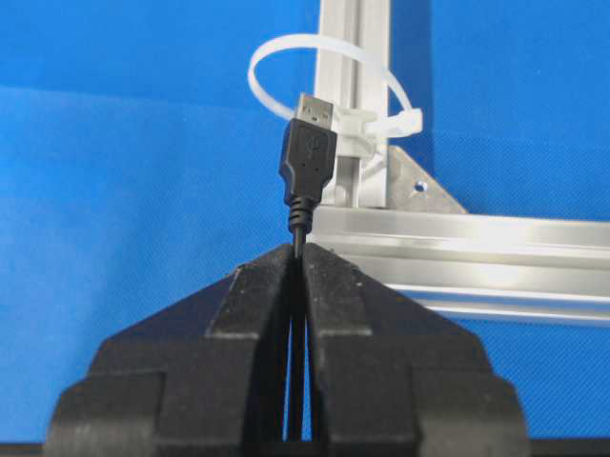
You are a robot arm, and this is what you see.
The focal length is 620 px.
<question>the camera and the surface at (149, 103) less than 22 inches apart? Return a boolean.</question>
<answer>true</answer>
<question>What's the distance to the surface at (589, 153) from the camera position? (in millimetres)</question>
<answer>264 millimetres</answer>
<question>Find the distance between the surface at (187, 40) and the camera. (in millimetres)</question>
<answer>294 millimetres</answer>
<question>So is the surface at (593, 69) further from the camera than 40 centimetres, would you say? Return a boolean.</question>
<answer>false</answer>
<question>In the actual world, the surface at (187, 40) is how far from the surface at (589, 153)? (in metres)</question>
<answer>0.188 metres</answer>
